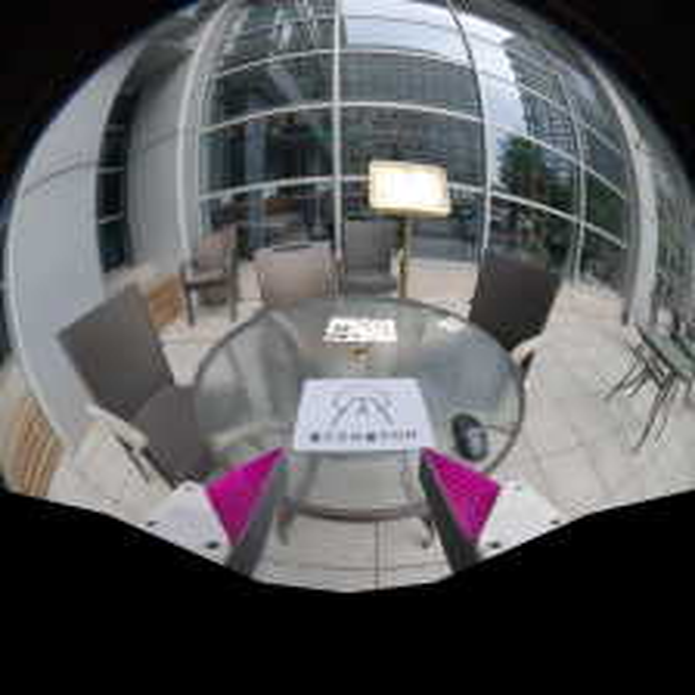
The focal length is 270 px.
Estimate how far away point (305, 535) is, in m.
0.929
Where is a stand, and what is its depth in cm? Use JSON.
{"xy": [404, 193], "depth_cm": 123.3}
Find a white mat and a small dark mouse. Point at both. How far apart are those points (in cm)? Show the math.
White mat: at (370, 420), depth ≈ 53.1 cm
Small dark mouse: at (466, 432), depth ≈ 44.1 cm
Difference in the image plane ≈ 17.0 cm
Depth difference = 53.1 - 44.1 = 9.0 cm
Distance = sqrt(difference in the image plane^2 + depth difference^2) = sqrt(17.0^2 + 9.0^2) = 19.2 cm
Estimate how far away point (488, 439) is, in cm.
47.0
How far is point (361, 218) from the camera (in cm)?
290.1
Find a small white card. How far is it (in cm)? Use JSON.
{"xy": [361, 330], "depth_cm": 87.1}
